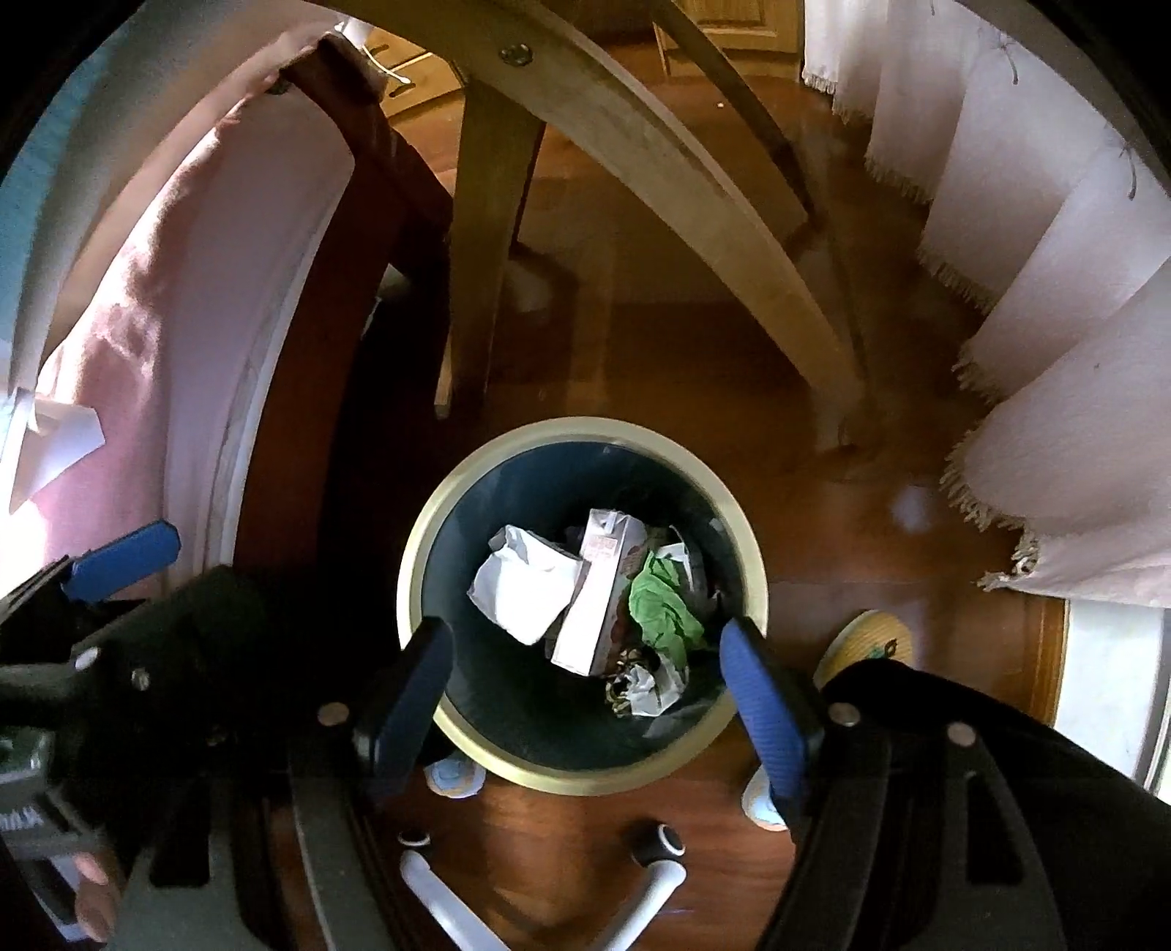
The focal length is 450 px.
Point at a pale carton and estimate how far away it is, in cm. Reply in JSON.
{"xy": [597, 593], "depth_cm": 34.7}
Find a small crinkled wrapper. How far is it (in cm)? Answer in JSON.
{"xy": [645, 685], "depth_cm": 32.8}
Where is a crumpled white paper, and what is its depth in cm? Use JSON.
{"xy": [524, 586], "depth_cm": 34.4}
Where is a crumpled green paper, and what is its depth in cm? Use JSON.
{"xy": [663, 608], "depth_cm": 33.4}
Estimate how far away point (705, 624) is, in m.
0.361
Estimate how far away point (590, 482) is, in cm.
35.1
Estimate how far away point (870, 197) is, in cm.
50.0
